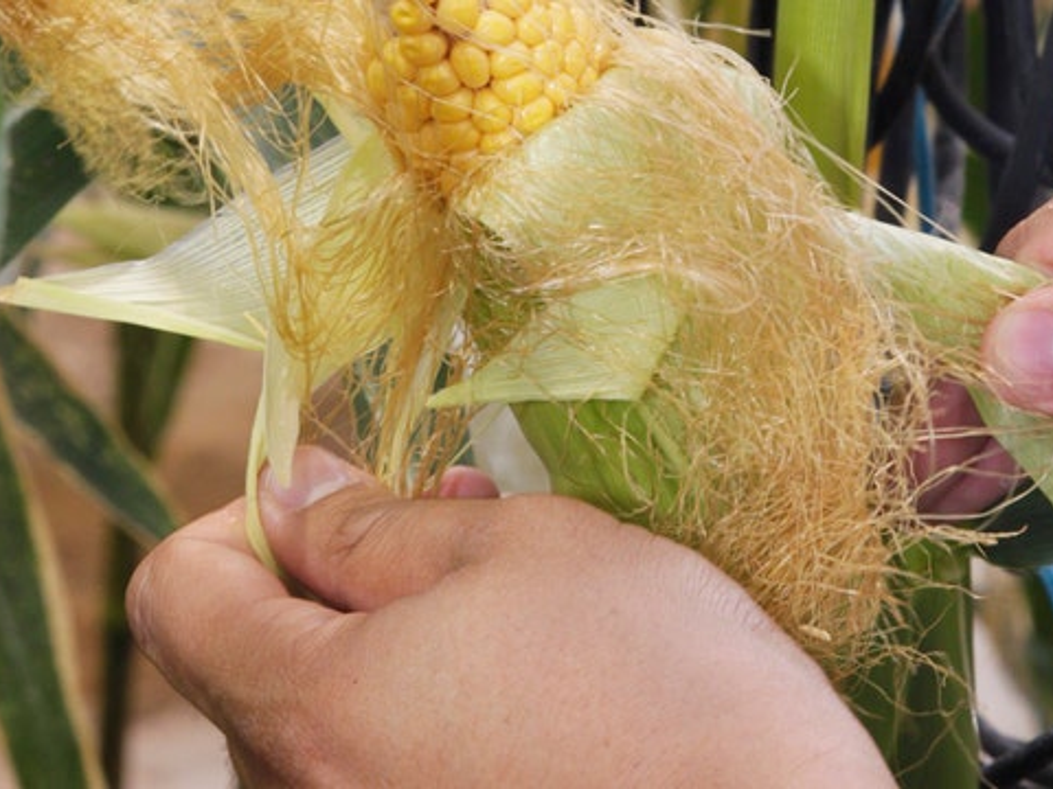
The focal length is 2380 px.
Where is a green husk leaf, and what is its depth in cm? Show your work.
Location: (194, 272)
Opposite edges: (9, 303), (343, 176)
Size in pixels = √((343 - 9)² + (303 - 176)²) = 357 px
Real size ≈ 5.7 cm
Distance = focal length × real size / size in pixels = 2380 × 5.7 / 357 = 38.0 cm
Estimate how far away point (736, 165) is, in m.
0.366
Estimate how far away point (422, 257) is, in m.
0.372
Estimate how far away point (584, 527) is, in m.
0.361
